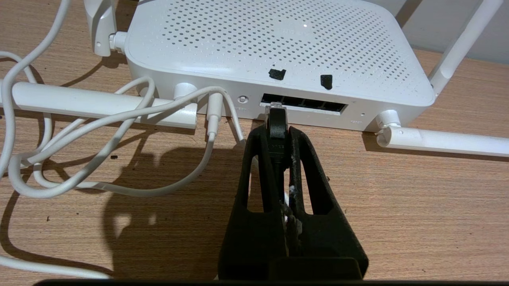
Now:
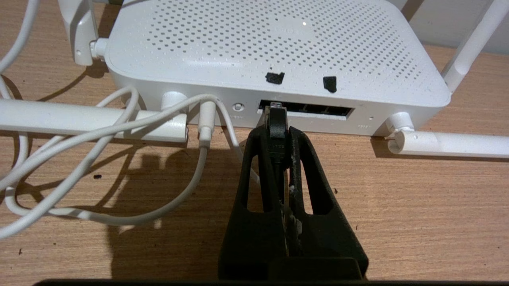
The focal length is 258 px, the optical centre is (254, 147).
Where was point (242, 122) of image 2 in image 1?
[245, 113]
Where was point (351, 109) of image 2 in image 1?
[345, 106]
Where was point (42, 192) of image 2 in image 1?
[65, 169]
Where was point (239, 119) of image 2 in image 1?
[243, 110]
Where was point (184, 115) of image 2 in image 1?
[195, 104]
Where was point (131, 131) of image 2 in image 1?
[147, 116]
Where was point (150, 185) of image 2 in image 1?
[161, 167]
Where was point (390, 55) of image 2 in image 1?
[382, 58]
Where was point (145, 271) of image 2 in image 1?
[157, 241]
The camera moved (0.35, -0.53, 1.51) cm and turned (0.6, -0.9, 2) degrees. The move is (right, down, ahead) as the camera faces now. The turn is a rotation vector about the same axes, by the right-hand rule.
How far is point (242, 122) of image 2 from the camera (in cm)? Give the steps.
Match in image 1: (245, 113)
Lens distortion: small
Corrected for the turn = (245, 113) rotated by (-0.6, 0.9, -2) degrees = (248, 116)
Shift in x = 248 − 242 = 6 px, too small to triangulate
Estimated depth ≈ 15.6 cm
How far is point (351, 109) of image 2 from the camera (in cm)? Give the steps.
Match in image 1: (345, 106)
Lens distortion: small
Corrected for the turn = (345, 106) rotated by (-0.6, 0.9, -2) degrees = (348, 105)
Shift in y = 105 − 109 = -4 px, too small to triangulate
Estimated depth ≈ 15.5 cm
